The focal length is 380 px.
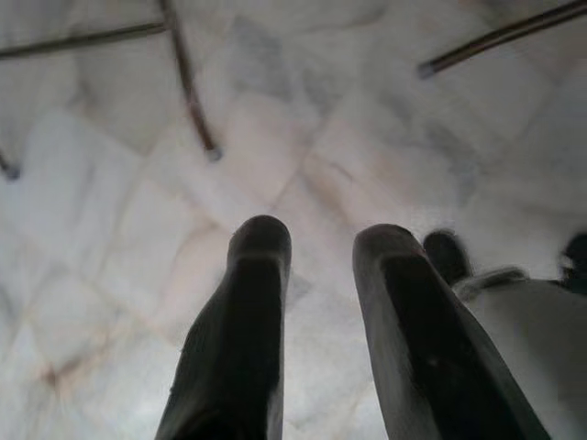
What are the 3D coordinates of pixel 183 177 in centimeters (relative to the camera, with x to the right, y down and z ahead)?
(-21.1, -7.9, 70.9)

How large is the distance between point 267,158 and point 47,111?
543 millimetres

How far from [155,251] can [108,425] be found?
365 mm

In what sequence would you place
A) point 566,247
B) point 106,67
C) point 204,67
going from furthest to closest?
point 106,67
point 204,67
point 566,247

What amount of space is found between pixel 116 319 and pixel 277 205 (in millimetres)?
398

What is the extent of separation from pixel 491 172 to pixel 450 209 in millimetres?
86

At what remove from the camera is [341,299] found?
646 millimetres

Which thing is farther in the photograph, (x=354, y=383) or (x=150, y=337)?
(x=150, y=337)

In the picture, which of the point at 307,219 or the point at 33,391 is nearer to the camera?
the point at 307,219

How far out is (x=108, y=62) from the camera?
2.628ft

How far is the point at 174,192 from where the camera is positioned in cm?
71.3

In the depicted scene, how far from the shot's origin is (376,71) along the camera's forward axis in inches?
25.09

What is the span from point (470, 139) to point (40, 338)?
91.5cm

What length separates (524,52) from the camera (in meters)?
0.591

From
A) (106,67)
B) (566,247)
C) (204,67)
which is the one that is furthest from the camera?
(106,67)

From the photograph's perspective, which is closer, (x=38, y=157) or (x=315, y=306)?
(x=315, y=306)

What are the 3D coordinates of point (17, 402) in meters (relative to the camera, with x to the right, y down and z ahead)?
(-0.584, 0.388, 0.785)

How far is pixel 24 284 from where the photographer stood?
0.790 metres

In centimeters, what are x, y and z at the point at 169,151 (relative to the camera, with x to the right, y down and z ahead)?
(-24.3, -12.9, 72.1)

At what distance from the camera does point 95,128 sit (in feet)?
2.587

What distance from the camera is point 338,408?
64.5 centimetres

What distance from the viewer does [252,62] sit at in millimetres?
682

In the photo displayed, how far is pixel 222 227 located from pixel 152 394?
0.355 m
